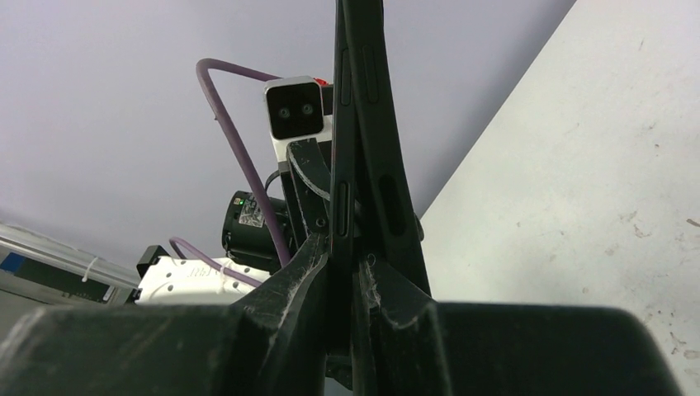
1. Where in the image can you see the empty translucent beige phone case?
no empty translucent beige phone case in view
2. Find the case and give the pixel.
<385, 198>
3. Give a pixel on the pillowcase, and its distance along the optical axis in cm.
can't see any pillowcase
